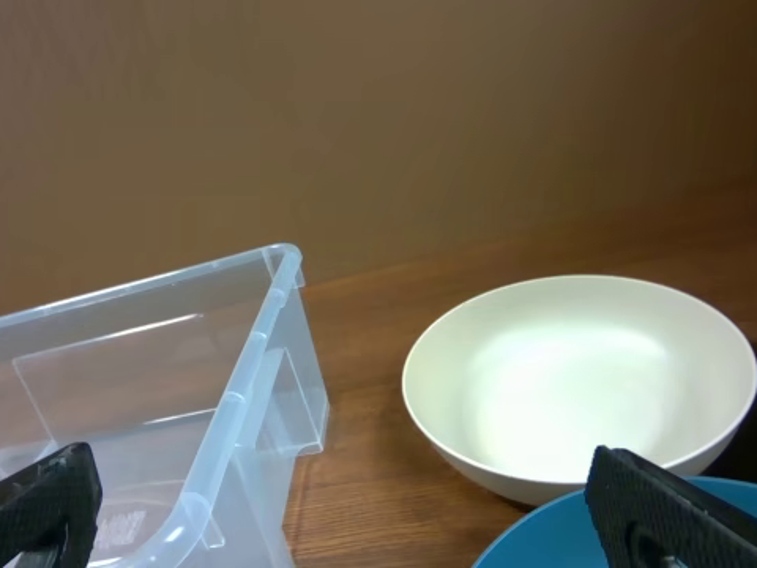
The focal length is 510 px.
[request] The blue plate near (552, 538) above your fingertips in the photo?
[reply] no
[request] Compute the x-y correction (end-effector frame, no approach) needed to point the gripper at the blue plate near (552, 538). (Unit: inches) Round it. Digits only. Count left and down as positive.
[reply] -3, +5
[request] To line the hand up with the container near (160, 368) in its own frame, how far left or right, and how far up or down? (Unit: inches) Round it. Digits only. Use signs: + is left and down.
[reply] +7, +7
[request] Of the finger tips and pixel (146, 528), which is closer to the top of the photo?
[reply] the finger tips
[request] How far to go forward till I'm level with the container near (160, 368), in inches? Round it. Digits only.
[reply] 12
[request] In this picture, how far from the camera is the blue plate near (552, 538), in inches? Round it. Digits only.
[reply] 9
